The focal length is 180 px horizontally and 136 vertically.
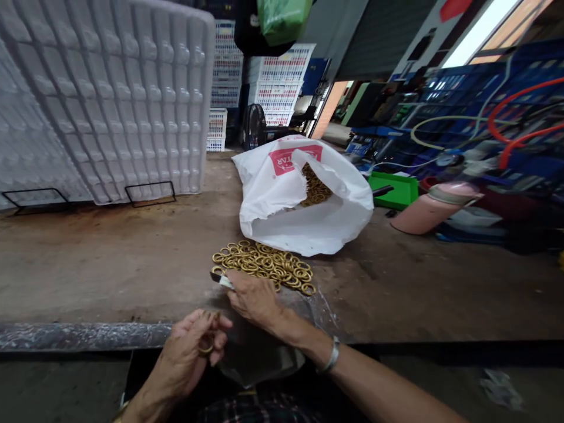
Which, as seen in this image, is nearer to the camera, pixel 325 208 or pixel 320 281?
pixel 320 281

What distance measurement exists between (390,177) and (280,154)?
1.801ft

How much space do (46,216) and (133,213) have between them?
276mm

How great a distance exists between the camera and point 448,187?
60.9 cm

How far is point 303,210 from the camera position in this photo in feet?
2.020

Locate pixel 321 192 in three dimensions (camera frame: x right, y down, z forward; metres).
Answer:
(0.132, -0.093, 0.779)

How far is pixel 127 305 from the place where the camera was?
0.258m

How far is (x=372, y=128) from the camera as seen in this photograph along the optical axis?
928mm

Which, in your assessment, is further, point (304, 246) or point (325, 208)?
point (325, 208)

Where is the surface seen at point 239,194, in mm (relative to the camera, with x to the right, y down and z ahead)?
(-158, -85, 687)

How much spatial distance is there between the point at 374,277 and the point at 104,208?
0.785m

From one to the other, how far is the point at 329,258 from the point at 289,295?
0.168 meters

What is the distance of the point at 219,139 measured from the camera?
2.447 m

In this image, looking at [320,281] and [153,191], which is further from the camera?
[153,191]

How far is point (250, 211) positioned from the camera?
47.8 centimetres

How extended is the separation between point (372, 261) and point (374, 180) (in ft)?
1.687

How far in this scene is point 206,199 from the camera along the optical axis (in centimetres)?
61.2

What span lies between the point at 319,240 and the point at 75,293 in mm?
572

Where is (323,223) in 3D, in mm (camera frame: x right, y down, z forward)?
(104, 46, 597)

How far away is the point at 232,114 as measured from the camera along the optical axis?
330.4 cm

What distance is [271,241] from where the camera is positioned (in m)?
0.492
